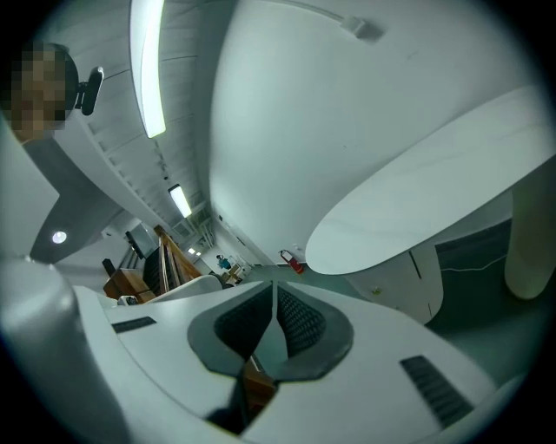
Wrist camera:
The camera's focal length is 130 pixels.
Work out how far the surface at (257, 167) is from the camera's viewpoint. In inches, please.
50.1
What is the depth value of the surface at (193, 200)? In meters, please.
3.122
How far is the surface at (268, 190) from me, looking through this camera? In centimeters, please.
139.8
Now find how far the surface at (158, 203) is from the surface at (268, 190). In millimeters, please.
2376
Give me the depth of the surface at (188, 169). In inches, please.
85.6
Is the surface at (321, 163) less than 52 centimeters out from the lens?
nope
